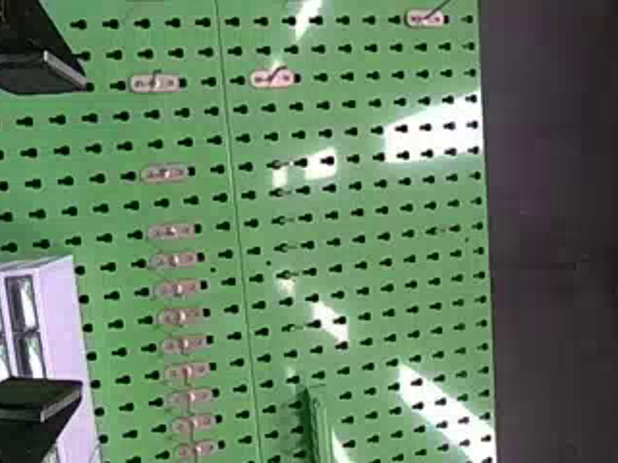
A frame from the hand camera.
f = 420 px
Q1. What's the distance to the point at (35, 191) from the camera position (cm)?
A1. 64.5 cm or so.

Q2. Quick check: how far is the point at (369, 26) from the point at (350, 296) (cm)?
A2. About 49.7 cm apart.

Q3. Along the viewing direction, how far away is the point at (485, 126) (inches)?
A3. The depth is 36.4 in.

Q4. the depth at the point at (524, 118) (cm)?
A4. 94.2 cm or so.

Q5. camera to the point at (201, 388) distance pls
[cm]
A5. Approximately 73.3 cm.

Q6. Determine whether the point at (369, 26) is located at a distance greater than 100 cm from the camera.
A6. No.

